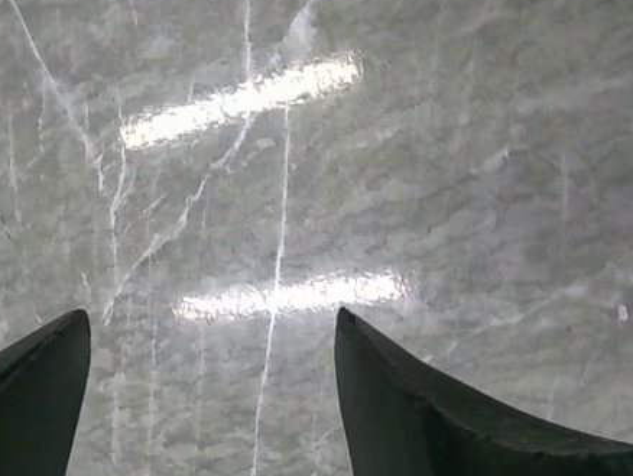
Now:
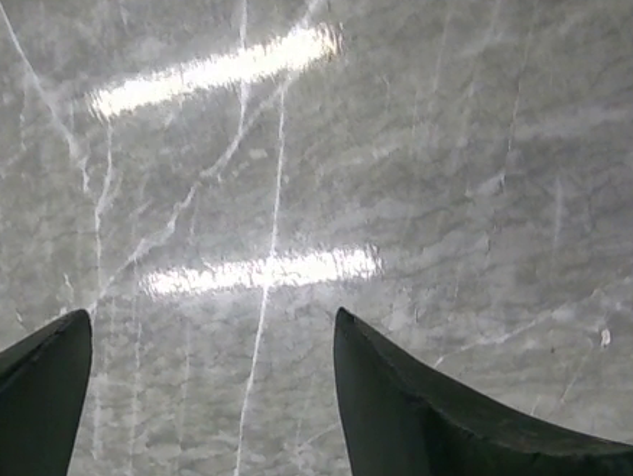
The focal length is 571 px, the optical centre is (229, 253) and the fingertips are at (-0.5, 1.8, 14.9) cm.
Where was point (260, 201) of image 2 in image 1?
[269, 190]
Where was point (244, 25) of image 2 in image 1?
[248, 18]
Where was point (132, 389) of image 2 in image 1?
[149, 388]
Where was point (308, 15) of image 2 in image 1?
[309, 4]
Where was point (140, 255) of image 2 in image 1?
[154, 251]
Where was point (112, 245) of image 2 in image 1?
[126, 242]
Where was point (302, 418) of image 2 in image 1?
[318, 411]
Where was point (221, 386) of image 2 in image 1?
[236, 381]
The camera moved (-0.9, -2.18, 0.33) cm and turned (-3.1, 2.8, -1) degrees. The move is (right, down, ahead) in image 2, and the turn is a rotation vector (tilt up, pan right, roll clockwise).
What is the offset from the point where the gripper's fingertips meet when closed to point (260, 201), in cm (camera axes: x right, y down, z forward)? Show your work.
In image 1: (269, 190)
Lens distortion: small
Corrected for the turn = (269, 190) rotated by (3.1, -2.8, 1) degrees = (243, 159)
Parallax in y = 159 - 201 = -42 px
Pixels from centre = 159 - 253 = -94 px
Depth = (focal length × move down - pixels from centre × move ahead) / parallax = (571 × (-2.18) - (-94) × 0.33) / (-42) = (-1244.78 - (-31.02)) / (-42) = -1213.76 / (-42) = 28.9 cm
Right of the camera = (x - centre x) × depth / focal length = (260 - 229) × 28.9 / 571 = 1.6 cm
Down from the camera = (y - centre y) × depth / focal length = (201 - 253) × 28.9 / 571 = -2.6 cm
From the fingertips = (right, down, depth) - fingertips = (1.6, -2.6, 28.9) - (-0.5, 1.8, 14.9) = (2.1, -4.4, 14.0) cm
Is that point where the fingertips would close? no
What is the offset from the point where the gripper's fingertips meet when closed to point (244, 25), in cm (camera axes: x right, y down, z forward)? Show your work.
In image 1: (248, 18)
Lens distortion: small
Corrected for the turn = (248, 18) rotated by (3.1, -2.8, 1) degrees = (225, -19)
Parallax in y = -19 - 25 = -44 px
Pixels from centre = -19 - 253 = -272 px
Depth = (focal length × move down - pixels from centre × move ahead) / parallax = (571 × (-2.18) - (-272) × 0.33) / (-44) = (-1244.78 - (-89.76)) / (-44) = -1155.02 / (-44) = 26.3 cm
Right of the camera = (x - centre x) × depth / focal length = (244 - 229) × 26.3 / 571 = 0.7 cm
Down from the camera = (y - centre y) × depth / focal length = (25 - 253) × 26.3 / 571 = -10.5 cm
From the fingertips = (right, down, depth) - fingertips = (0.7, -10.5, 26.3) - (-0.5, 1.8, 14.9) = (1.2, -12.3, 11.4) cm
Is that point where the fingertips would close? no
